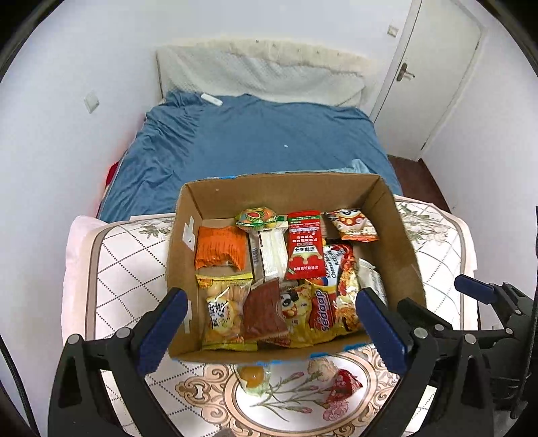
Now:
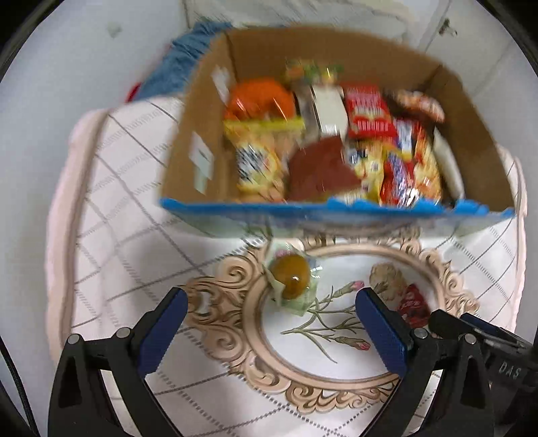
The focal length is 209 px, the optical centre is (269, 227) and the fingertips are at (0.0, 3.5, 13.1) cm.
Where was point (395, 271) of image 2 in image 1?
[328, 362]
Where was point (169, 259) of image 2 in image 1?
[171, 365]
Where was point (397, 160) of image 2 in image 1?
[322, 295]
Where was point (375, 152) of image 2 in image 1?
[305, 292]
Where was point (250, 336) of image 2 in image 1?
[230, 409]
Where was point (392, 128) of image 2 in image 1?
[322, 266]
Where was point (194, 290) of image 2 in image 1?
[191, 384]
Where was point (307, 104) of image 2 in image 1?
[256, 248]
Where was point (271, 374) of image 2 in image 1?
[247, 429]
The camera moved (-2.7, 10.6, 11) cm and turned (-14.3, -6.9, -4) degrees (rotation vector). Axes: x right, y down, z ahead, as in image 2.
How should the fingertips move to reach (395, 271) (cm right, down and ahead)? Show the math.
Same point in image 1: (328, 362)
Lens distortion: too large to triangulate
Depth ≈ 21.0 cm
Right of the camera ≈ 14.8 cm
Down from the camera ≈ 5.2 cm
Offset = (right, down, depth) − fingertips = (14.8, 5.2, 21.0) − (0.0, 3.5, 13.1) = (14.8, 1.7, 7.9) cm
Between the fingers? no
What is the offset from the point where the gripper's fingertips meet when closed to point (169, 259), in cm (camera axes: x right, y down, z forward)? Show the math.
Same point in image 1: (171, 365)
Lens distortion: too large to triangulate
Depth ≈ 20.5 cm
Right of the camera ≈ -10.8 cm
Down from the camera ≈ 3.4 cm
Offset = (right, down, depth) − fingertips = (-10.8, 3.4, 20.5) − (0.0, 3.5, 13.1) = (-10.8, -0.1, 7.4) cm
Between the fingers? no
